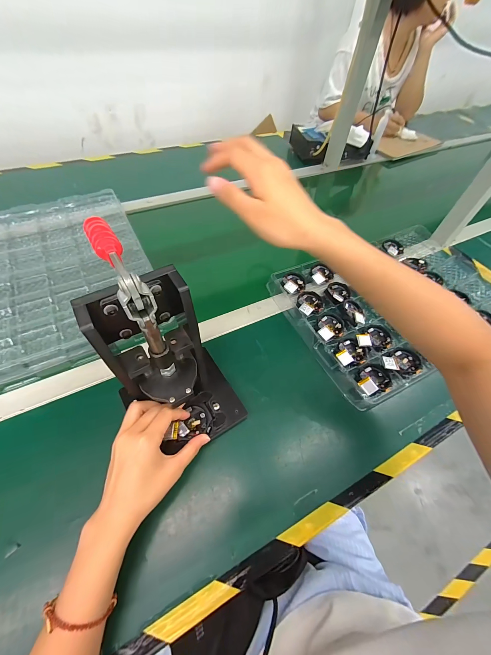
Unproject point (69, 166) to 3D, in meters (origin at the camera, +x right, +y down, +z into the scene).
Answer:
(-0.551, -0.504, 0.800)

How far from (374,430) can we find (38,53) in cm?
250.8

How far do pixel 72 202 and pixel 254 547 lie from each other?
762 millimetres

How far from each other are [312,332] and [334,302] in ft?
0.288

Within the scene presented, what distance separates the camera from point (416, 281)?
9.27 inches

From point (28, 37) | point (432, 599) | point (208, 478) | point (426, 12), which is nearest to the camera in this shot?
point (208, 478)

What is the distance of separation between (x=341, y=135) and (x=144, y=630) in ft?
3.619

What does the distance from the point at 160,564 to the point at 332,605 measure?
0.235 metres

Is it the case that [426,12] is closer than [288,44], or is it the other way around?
[426,12]

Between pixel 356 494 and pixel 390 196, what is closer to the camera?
pixel 356 494

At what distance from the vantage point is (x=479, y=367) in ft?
0.806

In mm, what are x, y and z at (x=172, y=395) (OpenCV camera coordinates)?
(-83, 78, 292)

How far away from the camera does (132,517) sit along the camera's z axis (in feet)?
0.803

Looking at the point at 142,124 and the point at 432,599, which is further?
the point at 142,124

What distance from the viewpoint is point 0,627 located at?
24.4cm

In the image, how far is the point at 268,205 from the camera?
0.234 metres

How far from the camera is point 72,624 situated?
0.677ft

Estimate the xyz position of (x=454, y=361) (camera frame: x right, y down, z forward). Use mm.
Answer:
(212, 35, 259)

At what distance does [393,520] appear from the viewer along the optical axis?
0.909 m

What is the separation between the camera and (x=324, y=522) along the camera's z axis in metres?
0.307

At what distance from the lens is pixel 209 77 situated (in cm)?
152.6

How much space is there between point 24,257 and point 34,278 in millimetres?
70

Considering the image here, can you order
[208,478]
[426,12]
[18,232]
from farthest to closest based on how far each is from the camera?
[426,12] > [18,232] > [208,478]
